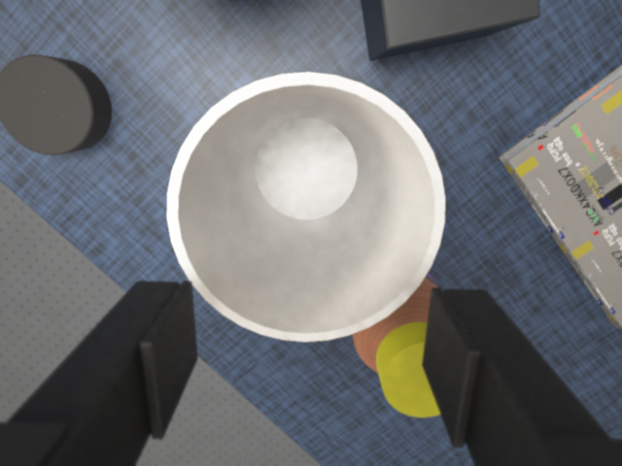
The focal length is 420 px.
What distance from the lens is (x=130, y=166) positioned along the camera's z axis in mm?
219

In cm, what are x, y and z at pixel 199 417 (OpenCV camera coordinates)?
(-35.4, 59.0, 134.6)

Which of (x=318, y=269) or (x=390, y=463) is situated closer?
(x=318, y=269)

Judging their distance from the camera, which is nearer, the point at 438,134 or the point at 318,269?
the point at 318,269

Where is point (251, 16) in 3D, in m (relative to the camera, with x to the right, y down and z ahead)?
(-0.028, -0.102, 0.198)

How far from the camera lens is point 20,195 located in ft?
0.730

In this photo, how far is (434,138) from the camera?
21.6 cm

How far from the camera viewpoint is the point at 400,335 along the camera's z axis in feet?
0.479

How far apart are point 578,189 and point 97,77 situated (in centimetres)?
24.4

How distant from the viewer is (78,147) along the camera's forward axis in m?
0.196

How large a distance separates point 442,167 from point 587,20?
3.68 inches

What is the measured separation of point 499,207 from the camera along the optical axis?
227 mm

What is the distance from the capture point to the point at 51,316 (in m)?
1.232

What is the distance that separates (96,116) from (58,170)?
0.147 feet

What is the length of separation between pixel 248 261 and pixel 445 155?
0.394ft

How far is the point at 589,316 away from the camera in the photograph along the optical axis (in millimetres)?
248

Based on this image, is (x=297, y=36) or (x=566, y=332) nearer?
(x=297, y=36)
